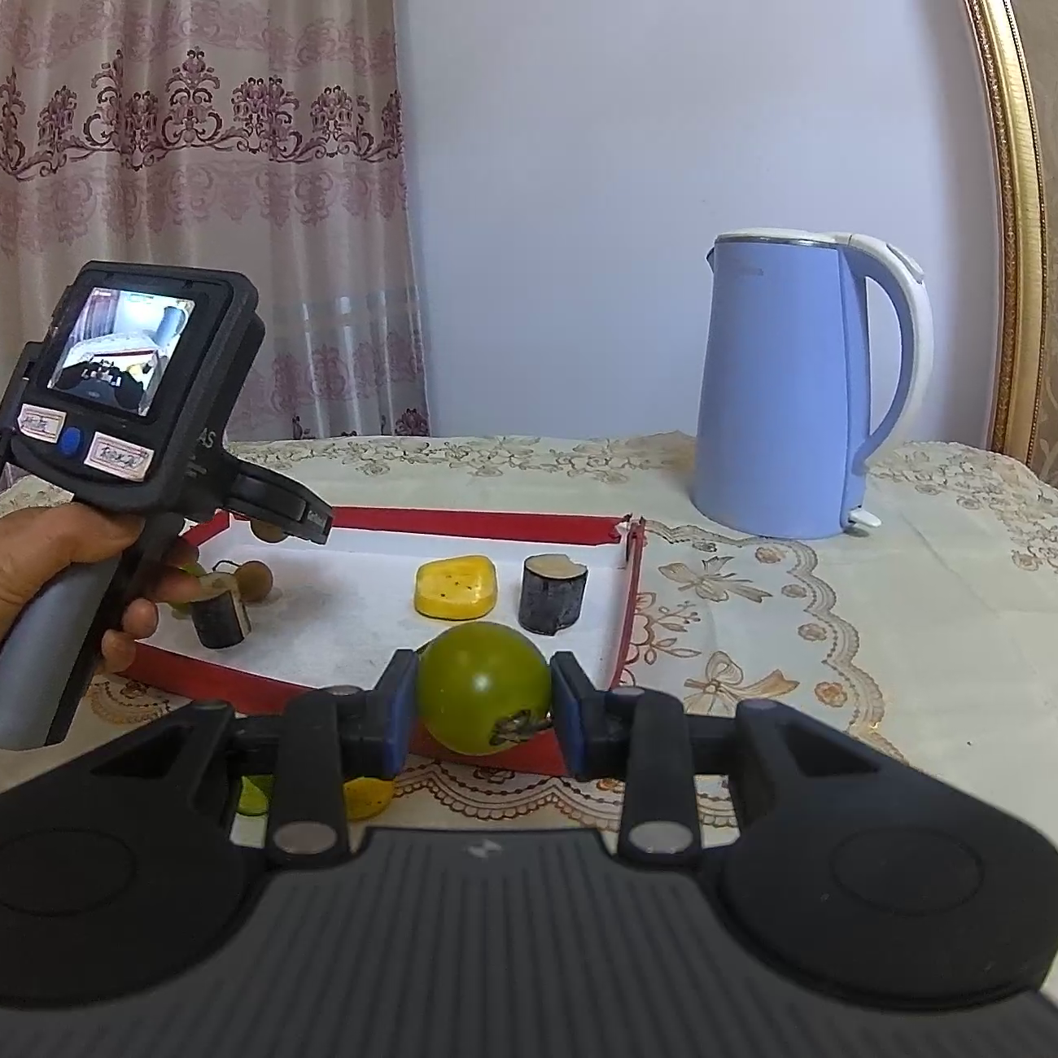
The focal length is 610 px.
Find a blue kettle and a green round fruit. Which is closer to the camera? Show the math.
Blue kettle: at (784, 439), depth ≈ 40.5 cm
Green round fruit: at (481, 677), depth ≈ 12.4 cm
Compare the depths: 12.4 < 40.5
Answer: green round fruit
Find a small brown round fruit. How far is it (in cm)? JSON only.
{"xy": [255, 578], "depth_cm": 37.1}
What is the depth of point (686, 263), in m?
1.032
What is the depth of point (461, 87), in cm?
111.8
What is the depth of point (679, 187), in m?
0.972
